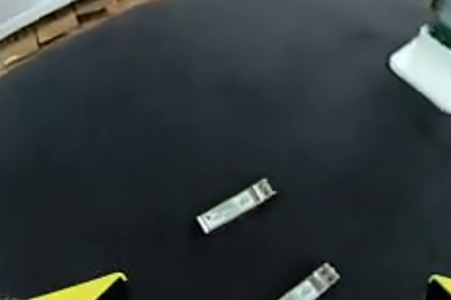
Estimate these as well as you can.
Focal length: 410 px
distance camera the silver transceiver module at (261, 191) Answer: 28.6 cm.
